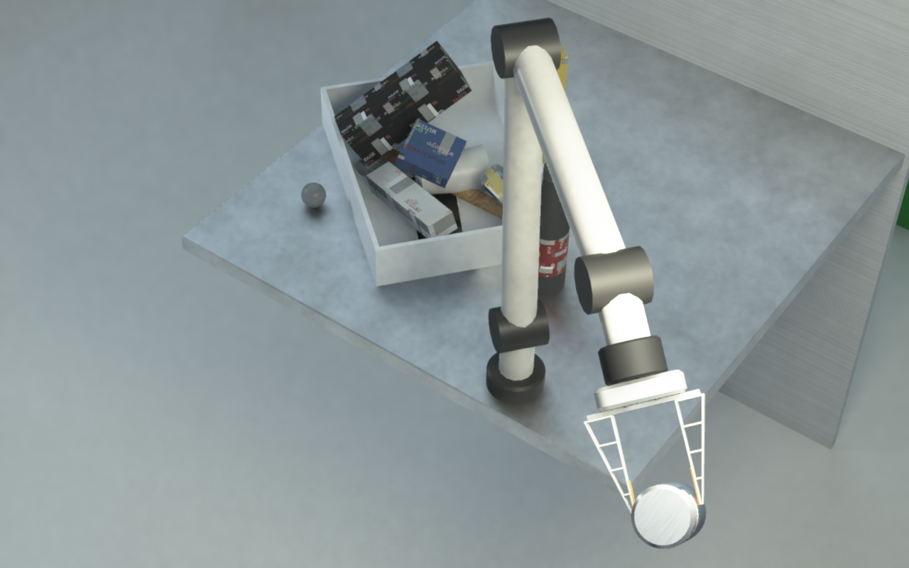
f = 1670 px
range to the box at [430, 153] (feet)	9
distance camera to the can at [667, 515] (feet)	6
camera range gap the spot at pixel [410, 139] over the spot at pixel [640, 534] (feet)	3
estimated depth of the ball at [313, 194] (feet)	9
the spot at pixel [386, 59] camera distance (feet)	14
